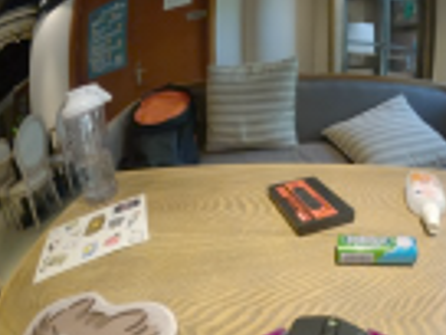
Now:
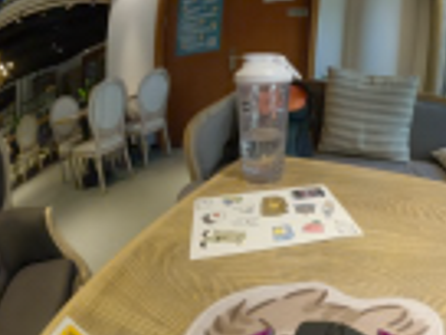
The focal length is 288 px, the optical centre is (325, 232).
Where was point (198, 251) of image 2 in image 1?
[38, 276]
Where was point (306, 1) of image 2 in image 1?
[204, 2]
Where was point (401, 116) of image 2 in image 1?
[283, 101]
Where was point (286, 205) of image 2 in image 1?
[104, 221]
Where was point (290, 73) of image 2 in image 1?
[99, 98]
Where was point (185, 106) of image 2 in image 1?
hidden
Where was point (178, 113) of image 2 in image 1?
hidden
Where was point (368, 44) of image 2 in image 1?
[265, 34]
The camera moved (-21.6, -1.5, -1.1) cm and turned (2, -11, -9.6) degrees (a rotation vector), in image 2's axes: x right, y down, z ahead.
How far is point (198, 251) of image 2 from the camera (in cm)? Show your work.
Same point in image 1: (38, 276)
Lens distortion: too large to triangulate
Depth by eye ~ 32.8 cm
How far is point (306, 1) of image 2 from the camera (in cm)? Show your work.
Same point in image 1: (204, 2)
Lens distortion: too large to triangulate
Depth by eye ~ 211.8 cm
